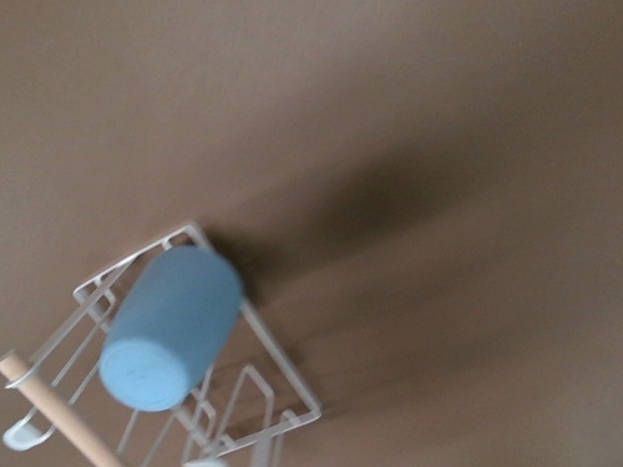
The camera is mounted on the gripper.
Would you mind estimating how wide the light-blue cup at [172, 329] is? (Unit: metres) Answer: 0.071 metres.
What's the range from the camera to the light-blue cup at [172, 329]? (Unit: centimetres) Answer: 28.5 centimetres.
